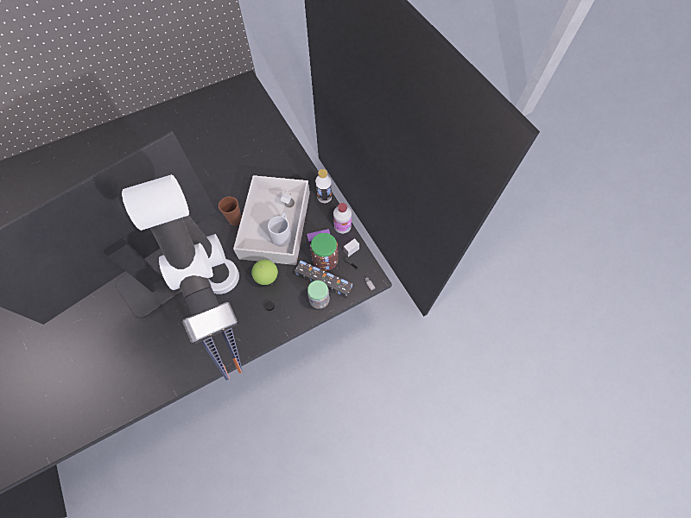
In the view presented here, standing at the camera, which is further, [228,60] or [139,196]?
[228,60]

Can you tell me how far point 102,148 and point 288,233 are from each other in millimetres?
886

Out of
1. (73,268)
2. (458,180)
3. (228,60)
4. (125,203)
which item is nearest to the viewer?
(125,203)

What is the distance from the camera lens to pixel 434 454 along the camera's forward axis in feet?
5.873

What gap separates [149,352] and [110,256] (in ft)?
1.102

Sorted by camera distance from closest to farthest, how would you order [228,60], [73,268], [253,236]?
[73,268], [253,236], [228,60]

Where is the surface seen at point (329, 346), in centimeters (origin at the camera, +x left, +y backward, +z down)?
(8.2, -200.4, 44.8)

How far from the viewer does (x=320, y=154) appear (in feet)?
8.097

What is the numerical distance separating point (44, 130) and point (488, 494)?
237.0cm

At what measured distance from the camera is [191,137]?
1585 mm

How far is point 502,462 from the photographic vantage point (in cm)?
177.7

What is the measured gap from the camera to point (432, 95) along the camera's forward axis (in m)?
1.138

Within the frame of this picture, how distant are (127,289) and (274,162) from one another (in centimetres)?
69.1

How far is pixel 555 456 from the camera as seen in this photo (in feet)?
5.867

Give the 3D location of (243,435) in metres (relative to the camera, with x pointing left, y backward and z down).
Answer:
(0.476, -1.823, 0.821)

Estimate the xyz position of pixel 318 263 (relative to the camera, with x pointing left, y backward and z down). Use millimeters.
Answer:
(89, -1283, 16)

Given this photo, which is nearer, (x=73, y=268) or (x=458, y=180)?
(x=73, y=268)

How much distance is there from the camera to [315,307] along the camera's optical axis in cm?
126.1

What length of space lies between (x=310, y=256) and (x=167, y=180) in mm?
631

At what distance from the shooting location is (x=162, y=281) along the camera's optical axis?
1280 millimetres

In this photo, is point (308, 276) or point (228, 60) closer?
point (308, 276)

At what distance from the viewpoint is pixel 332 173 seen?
239.9 cm

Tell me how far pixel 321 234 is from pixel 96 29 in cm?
105.0
